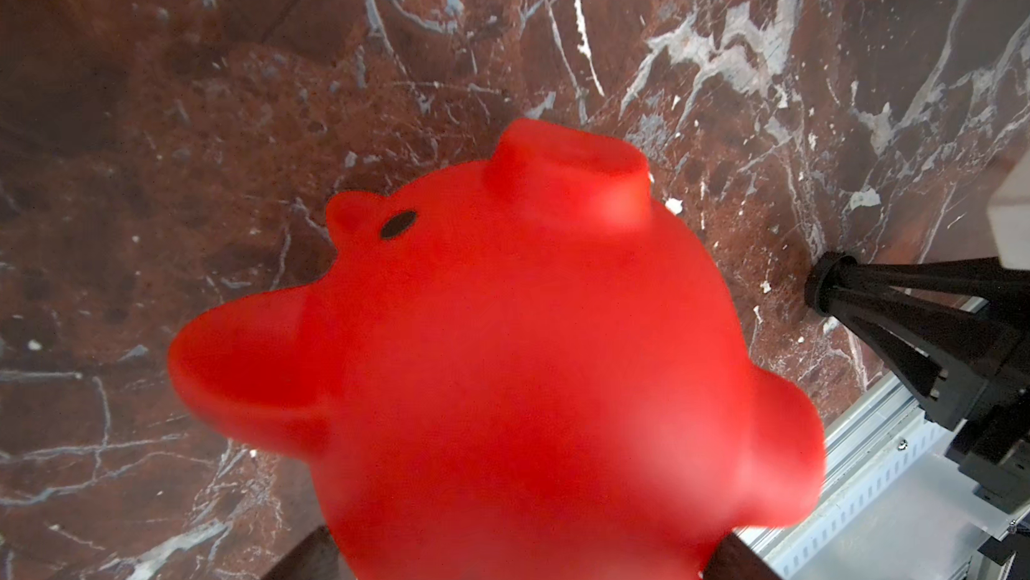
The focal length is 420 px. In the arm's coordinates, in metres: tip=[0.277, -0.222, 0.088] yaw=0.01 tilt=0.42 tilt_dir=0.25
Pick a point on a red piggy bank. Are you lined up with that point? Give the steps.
Red piggy bank: pixel (505, 395)
Where the gripper would land: (518, 551)
Error right in the image: about -0.007 m
Error up in the image: about 0.046 m
Image right, in the arm's axes = (cos(yaw), sin(yaw)) = (cos(0.01), sin(0.01)) = (1.000, 0.010)
Image up, in the arm's axes = (-sin(yaw), cos(yaw)) = (-0.010, 1.000)
Move = error right * image right + error up * image up = -0.007 * (1.000, 0.010) + 0.046 * (-0.010, 1.000) = (-0.007, 0.046) m
Target = tip + move = (0.277, -0.222) + (-0.007, 0.046) = (0.270, -0.176) m
Distance to move = sqrt((-0.007)^2 + 0.046^2) = 0.047 m
Lined up (within 0.02 m)? 0.047 >= 0.02, so no
